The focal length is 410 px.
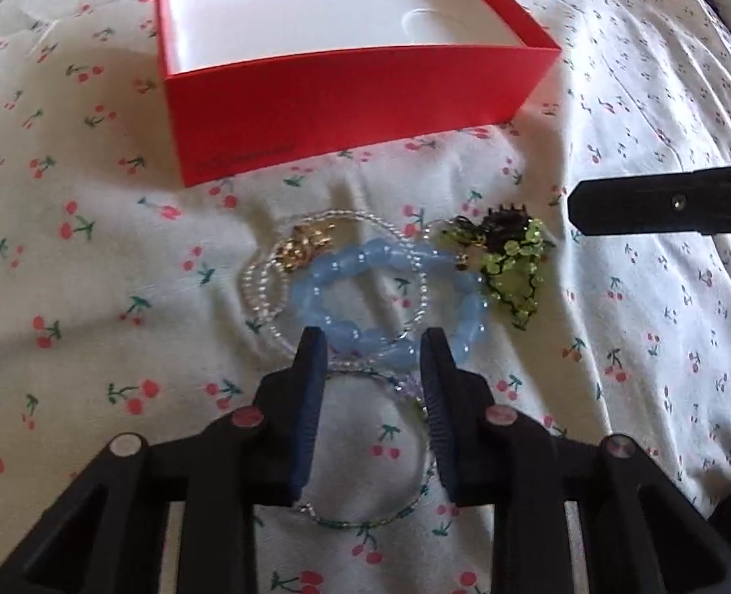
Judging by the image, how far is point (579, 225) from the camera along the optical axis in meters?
0.122

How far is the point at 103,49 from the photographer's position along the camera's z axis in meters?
0.142

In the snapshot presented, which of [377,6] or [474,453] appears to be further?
[377,6]

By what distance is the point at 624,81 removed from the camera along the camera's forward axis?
0.882 feet

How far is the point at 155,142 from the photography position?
0.148 metres

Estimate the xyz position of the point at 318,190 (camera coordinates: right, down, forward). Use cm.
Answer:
(-1.9, -4.2, 15.7)

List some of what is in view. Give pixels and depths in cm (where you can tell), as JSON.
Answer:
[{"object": "blue bead bracelet", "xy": [383, 299]}, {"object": "clear bead strand", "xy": [271, 286]}, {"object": "empty red box", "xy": [350, 115], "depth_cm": 14.7}, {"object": "cherry-print bedspread", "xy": [60, 154], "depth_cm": 12.1}]

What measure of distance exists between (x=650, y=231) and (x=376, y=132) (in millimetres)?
119

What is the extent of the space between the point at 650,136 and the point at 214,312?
1.090ft

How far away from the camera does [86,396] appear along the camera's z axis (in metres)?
0.113

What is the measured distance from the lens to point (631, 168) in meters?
0.225

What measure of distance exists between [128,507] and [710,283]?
1.084 ft

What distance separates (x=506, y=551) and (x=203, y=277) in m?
0.128

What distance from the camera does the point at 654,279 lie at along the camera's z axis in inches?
7.75

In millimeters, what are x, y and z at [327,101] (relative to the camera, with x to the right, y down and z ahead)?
(-14, -70, 134)

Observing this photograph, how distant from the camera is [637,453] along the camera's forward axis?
0.063 m

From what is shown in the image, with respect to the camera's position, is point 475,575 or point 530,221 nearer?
point 475,575
